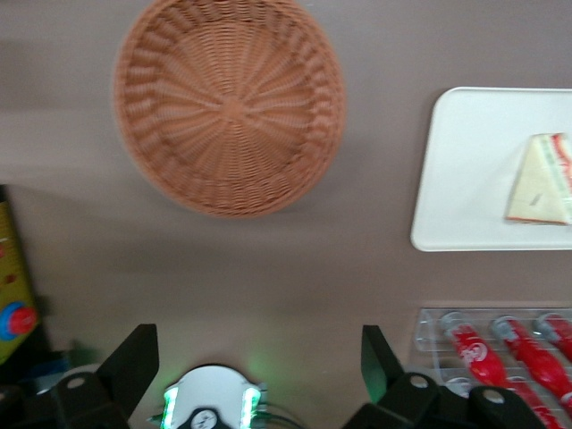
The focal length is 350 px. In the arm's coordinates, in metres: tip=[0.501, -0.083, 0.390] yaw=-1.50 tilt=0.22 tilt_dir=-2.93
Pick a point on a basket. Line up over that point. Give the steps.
Basket: at (231, 97)
Where the gripper would land: (270, 158)
Gap right in the picture ~ -0.052 m
Gap up in the picture ~ 0.086 m
Picture right, in the arm's axes = (cos(yaw), sin(yaw)) = (cos(-1.50), sin(-1.50)) = (0.071, -0.997)
Picture up, in the arm's axes = (-sin(yaw), cos(yaw)) = (0.997, 0.071)
Move = gap right * picture right + gap up * picture up = -0.052 * (0.071, -0.997) + 0.086 * (0.997, 0.071) = (0.082, 0.058) m
New position = tip + move = (0.501, -0.083) + (0.082, 0.058) = (0.583, -0.025) m
Distance to move = sqrt(0.082**2 + 0.058**2) = 0.100 m
Lined up before the move (within 0.02 m)? 0.100 >= 0.02, so no
